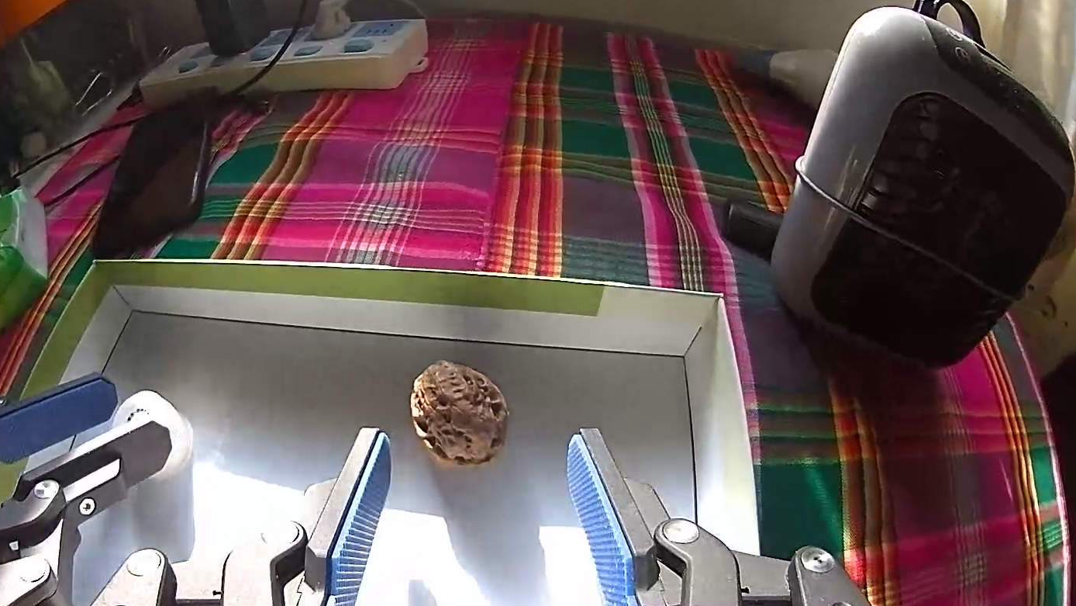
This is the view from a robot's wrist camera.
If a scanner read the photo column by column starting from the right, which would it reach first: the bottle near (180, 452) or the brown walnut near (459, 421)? the brown walnut
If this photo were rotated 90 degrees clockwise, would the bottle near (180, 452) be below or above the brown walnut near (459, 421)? above
